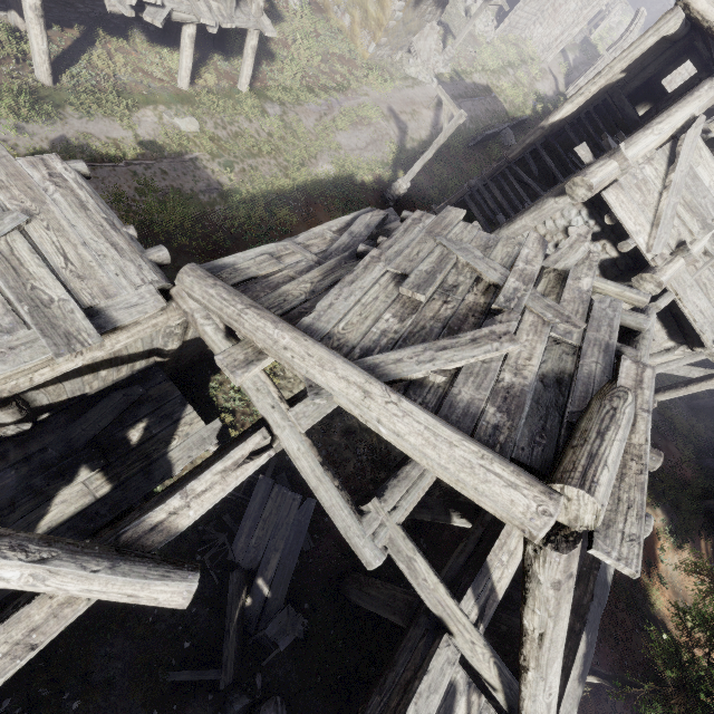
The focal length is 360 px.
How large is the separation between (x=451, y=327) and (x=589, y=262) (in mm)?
3043

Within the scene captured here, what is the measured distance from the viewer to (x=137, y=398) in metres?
6.72

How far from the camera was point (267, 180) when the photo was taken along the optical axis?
13.7 meters

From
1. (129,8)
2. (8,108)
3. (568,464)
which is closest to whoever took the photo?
(568,464)

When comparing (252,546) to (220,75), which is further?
(220,75)

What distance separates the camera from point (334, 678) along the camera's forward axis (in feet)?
24.9

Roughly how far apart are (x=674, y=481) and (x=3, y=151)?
2216 centimetres

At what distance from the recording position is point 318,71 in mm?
18188

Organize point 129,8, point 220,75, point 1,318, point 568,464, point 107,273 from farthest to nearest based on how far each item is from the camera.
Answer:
point 220,75 → point 129,8 → point 107,273 → point 1,318 → point 568,464

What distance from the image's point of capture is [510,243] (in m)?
5.97

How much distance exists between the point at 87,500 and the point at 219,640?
3.90 m

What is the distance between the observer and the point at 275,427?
502 cm

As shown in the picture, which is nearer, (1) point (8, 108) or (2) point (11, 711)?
(2) point (11, 711)

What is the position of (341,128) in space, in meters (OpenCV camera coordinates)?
(-0.73, -10.98, 17.19)

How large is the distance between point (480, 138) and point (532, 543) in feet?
86.3

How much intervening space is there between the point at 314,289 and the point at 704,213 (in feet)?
29.7

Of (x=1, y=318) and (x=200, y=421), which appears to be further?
(x=200, y=421)

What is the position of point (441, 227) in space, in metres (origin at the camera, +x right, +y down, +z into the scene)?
(1.47, -2.27, 6.22)

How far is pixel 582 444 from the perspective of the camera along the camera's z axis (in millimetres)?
3238

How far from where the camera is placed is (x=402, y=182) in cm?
1630

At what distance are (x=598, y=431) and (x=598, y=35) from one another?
209ft

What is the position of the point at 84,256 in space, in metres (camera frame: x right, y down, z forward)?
(-3.49, -1.29, 4.57)

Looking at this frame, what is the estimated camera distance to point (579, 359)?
14.3ft
